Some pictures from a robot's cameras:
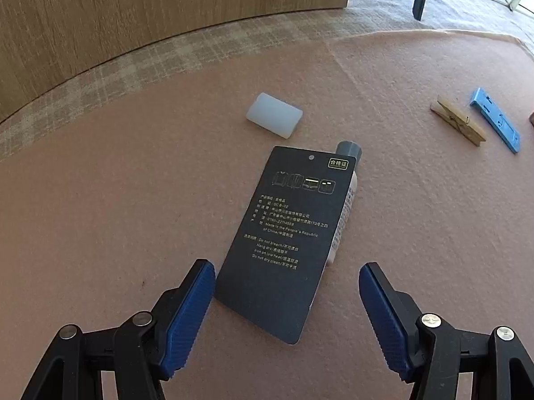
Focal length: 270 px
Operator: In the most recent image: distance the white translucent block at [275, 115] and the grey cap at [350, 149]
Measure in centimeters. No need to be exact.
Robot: Approx. 5 cm.
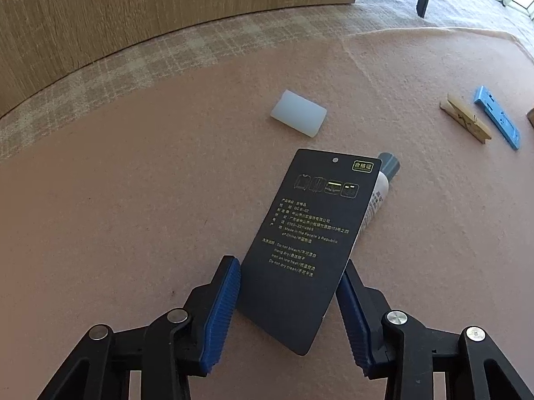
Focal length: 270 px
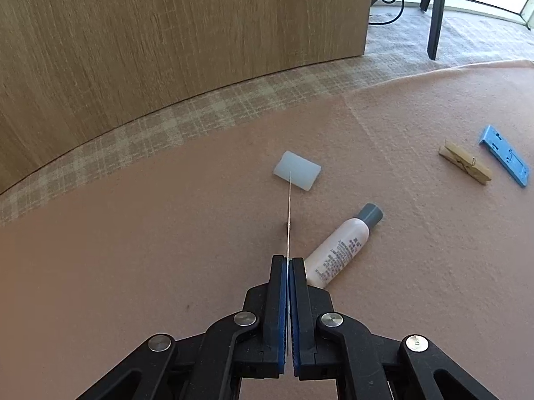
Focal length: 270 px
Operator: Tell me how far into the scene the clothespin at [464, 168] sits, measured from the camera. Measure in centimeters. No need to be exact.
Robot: Approx. 22 cm.
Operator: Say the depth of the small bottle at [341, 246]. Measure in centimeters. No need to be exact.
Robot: Approx. 16 cm.
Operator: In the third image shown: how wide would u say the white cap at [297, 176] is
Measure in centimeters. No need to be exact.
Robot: Approx. 2 cm.
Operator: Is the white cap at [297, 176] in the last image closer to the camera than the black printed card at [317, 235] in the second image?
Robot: No.
